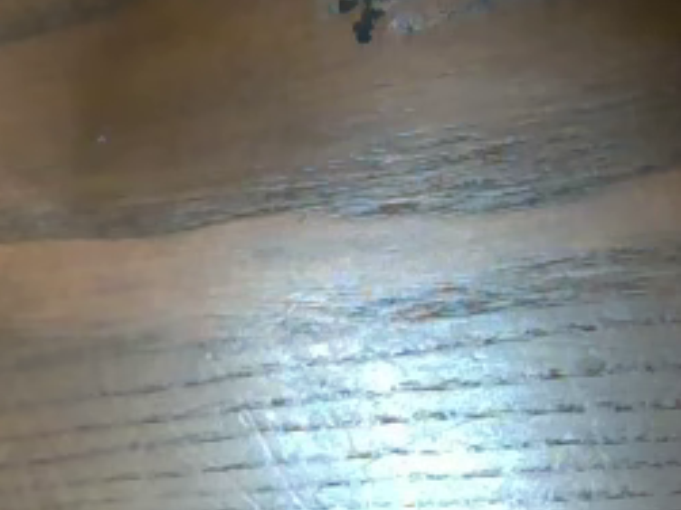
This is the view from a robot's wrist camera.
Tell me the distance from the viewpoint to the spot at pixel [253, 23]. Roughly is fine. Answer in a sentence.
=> Measured from the camera, the spot at pixel [253, 23] is 11 centimeters away.
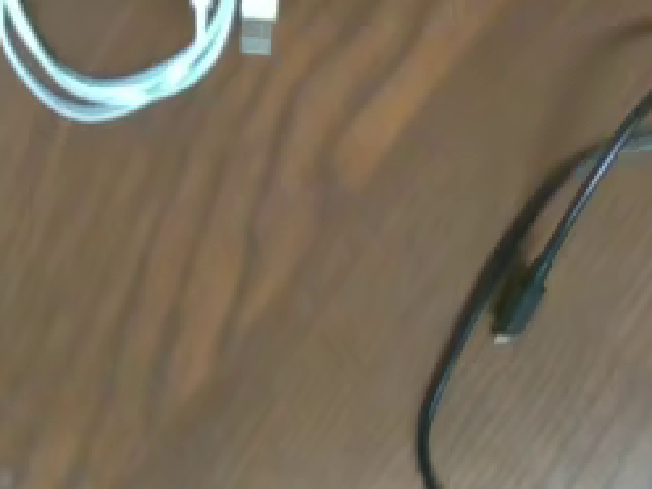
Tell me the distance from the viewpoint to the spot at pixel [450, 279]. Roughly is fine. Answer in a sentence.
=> Measured from the camera, the spot at pixel [450, 279] is 32 centimeters away.
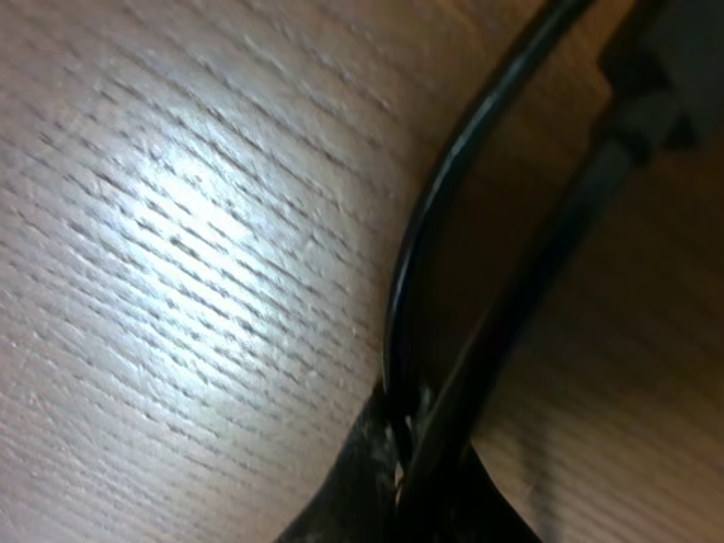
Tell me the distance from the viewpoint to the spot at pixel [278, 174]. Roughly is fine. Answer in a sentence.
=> Measured from the camera, the spot at pixel [278, 174] is 8 centimeters away.
